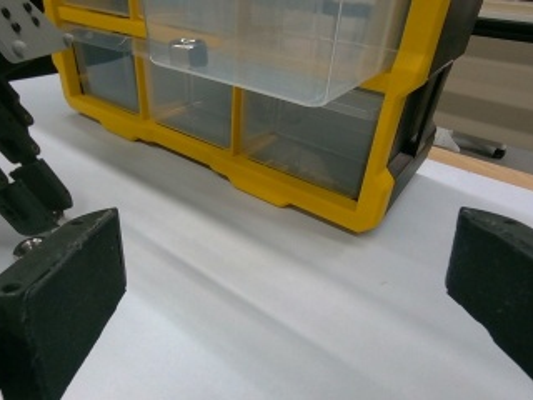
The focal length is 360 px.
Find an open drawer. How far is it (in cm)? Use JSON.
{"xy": [277, 50], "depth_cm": 16.3}
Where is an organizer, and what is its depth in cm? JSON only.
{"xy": [293, 195], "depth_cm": 28.2}
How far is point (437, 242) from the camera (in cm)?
27.1
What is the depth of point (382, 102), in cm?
21.8
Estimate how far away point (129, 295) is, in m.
0.212
